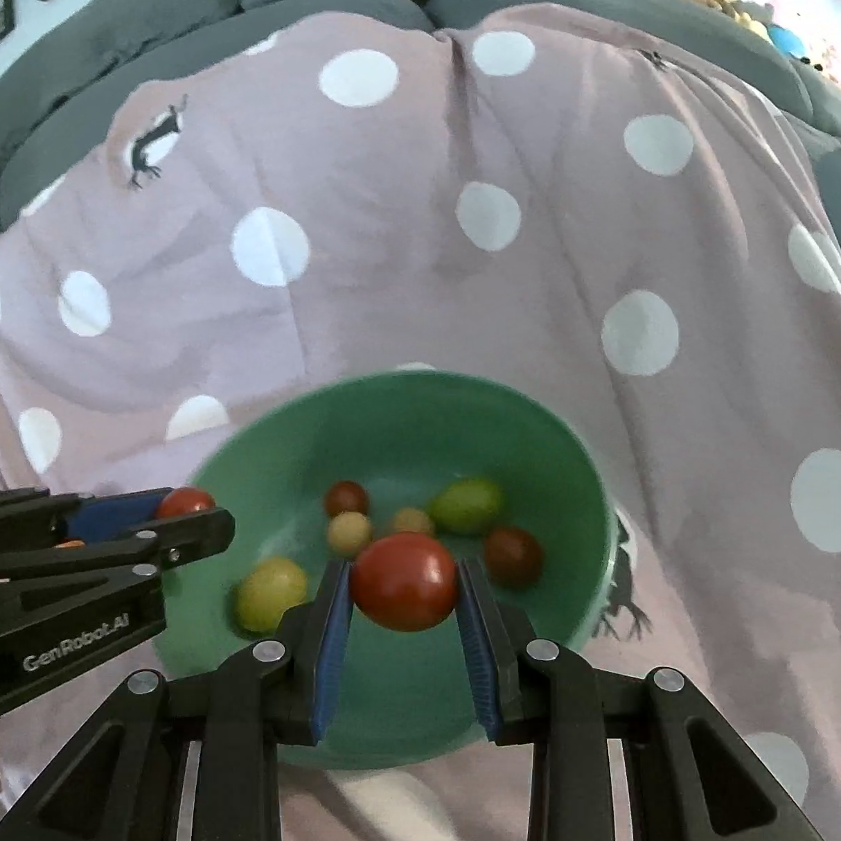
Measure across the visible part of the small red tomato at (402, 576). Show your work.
Real span: about 2.8 cm
Edge pixels: (398, 533), (407, 631)
Span in pixels = sqrt((407 - 398)^2 + (631 - 533)^2) = 98 px
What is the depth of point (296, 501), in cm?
26.8
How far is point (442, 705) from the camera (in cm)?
17.5
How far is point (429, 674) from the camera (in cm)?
19.0
